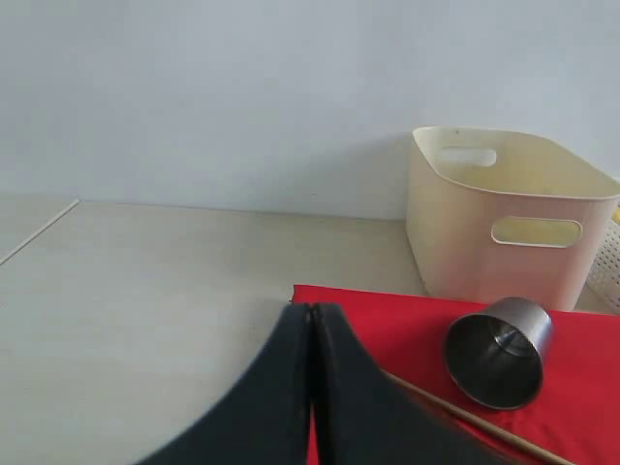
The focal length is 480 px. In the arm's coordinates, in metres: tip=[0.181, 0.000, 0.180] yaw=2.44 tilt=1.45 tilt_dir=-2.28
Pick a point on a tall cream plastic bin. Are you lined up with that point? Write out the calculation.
Tall cream plastic bin: at (509, 212)
Going straight down, the gripper lands: below the image
Offset right in the image ≈ 0.182 m
Offset up in the image ≈ 0.288 m
Image right, in the arm's axes = (cos(yaw), sin(yaw)) = (cos(2.44), sin(2.44)) = (-0.764, 0.645)
Image up, in the arm's axes = (-sin(yaw), cos(yaw)) = (-0.645, -0.764)
Move = offset right * image right + offset up * image up = 0.182 * (-0.764, 0.645) + 0.288 * (-0.645, -0.764) = (-0.325, -0.103) m
Target = tip + move = (0.181, 0.000) + (-0.325, -0.103) = (-0.144, -0.103) m
Distance to move = sqrt((-0.325)^2 + (-0.103)^2) = 0.341 m
Lined up (within 0.02 m)? 0.341 >= 0.02, so no
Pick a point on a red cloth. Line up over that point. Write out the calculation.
Red cloth: at (572, 418)
Going straight down, the gripper lands: below the image
Offset right in the image ≈ 0.203 m
Offset up in the image ≈ 0.152 m
Image right, in the arm's axes = (cos(yaw), sin(yaw)) = (cos(2.44), sin(2.44)) = (-0.764, 0.645)
Image up, in the arm's axes = (-sin(yaw), cos(yaw)) = (-0.645, -0.764)
Move = offset right * image right + offset up * image up = 0.203 * (-0.764, 0.645) + 0.152 * (-0.645, -0.764) = (-0.253, 0.015) m
Target = tip + move = (0.181, 0.000) + (-0.253, 0.015) = (-0.072, 0.015) m
Distance to move = sqrt((-0.253)^2 + 0.015^2) = 0.253 m
Lined up to begin with (within 0.02 m)? 0.253 >= 0.02, so no
